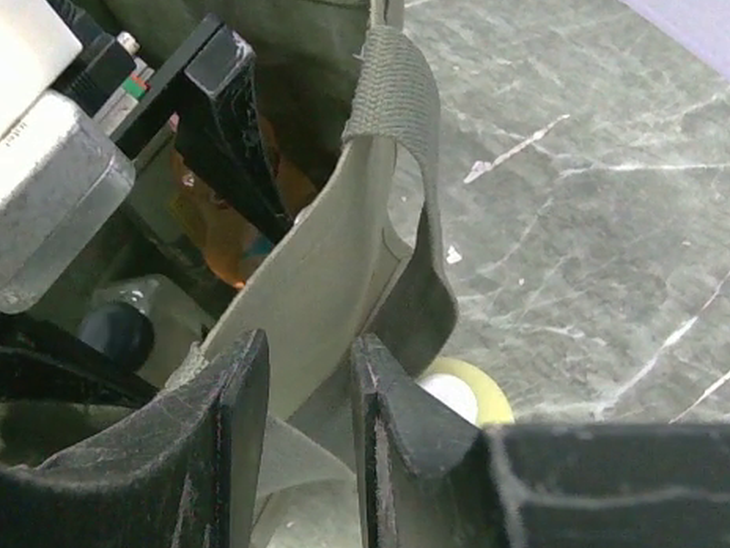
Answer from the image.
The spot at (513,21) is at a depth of 55.7 centimeters.
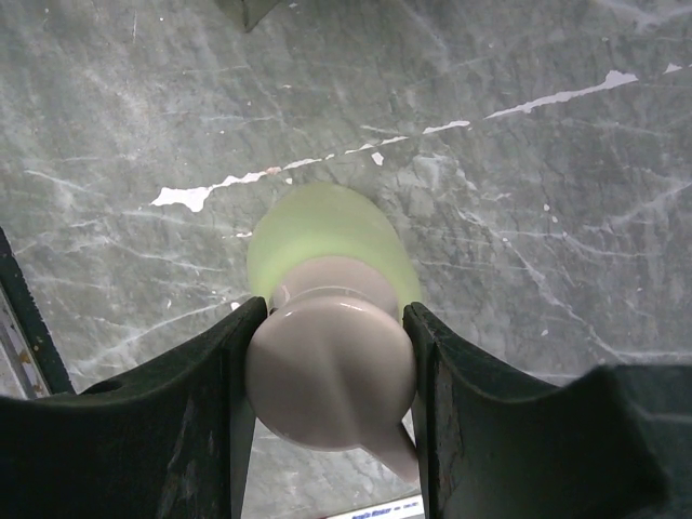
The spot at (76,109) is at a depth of 26.6 centimeters.
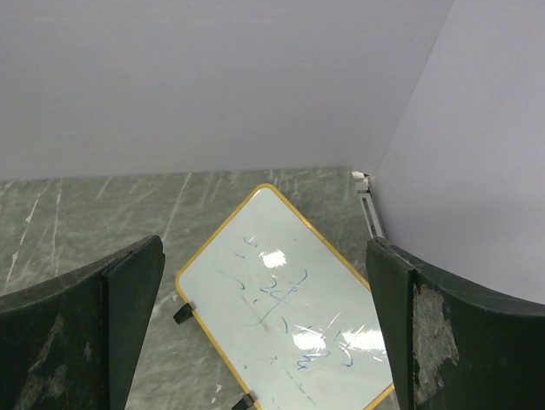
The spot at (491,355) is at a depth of 6.6 centimeters.
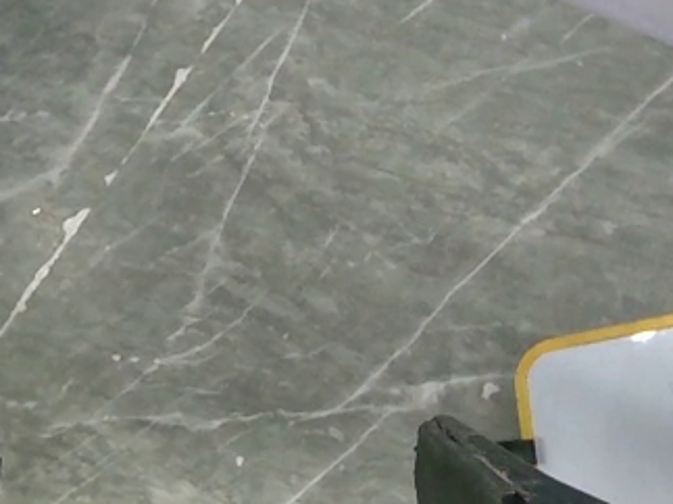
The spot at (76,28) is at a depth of 54.9 centimeters.
